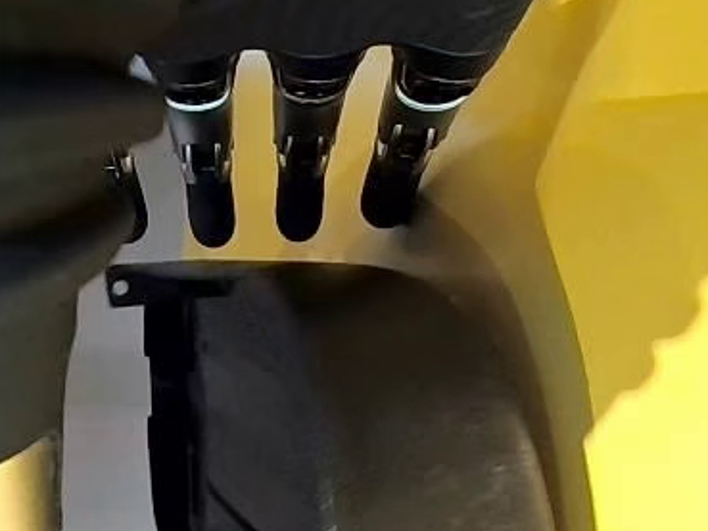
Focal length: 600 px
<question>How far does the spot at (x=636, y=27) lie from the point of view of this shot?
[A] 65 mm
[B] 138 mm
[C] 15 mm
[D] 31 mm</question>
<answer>B</answer>
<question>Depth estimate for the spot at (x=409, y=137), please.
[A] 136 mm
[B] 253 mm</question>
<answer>A</answer>
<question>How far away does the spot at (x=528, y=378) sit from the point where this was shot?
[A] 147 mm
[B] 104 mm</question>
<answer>A</answer>
